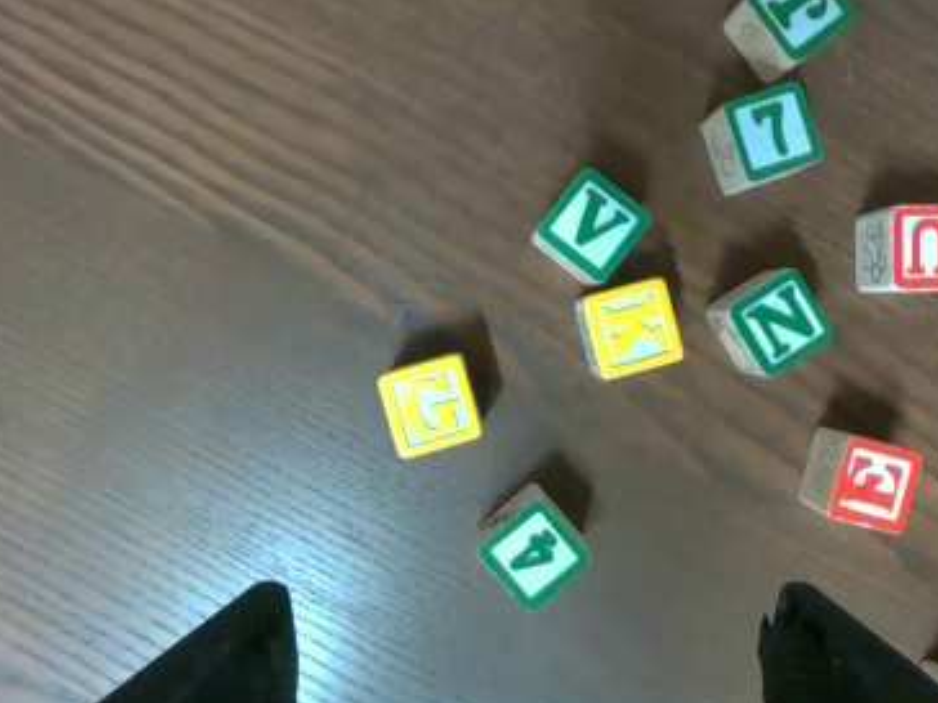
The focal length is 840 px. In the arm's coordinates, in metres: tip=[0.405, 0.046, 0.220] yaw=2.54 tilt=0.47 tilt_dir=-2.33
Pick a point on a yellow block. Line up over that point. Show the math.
Yellow block: at (429, 400)
Spot straight below the gripper: (475, 436)
Gap right in the image ≈ -0.016 m
Gap up in the image ≈ 0.013 m
Image right, in the arm's axes = (cos(yaw), sin(yaw)) = (cos(2.54), sin(2.54)) = (-0.824, 0.566)
Image up, in the arm's axes = (-sin(yaw), cos(yaw)) = (-0.566, -0.824)
Move = gap right × image right + gap up × image up = -0.016 × (-0.824, 0.566) + 0.013 × (-0.566, -0.824) = (0.006, -0.020) m
Goal = tip + move = (0.405, 0.046) + (0.006, -0.020) = (0.411, 0.026) m
Distance to move = √(0.006² + (-0.020)²) = 0.021 m
Lined up to begin with (within 0.02 m)? 0.021 ≥ 0.02, so no
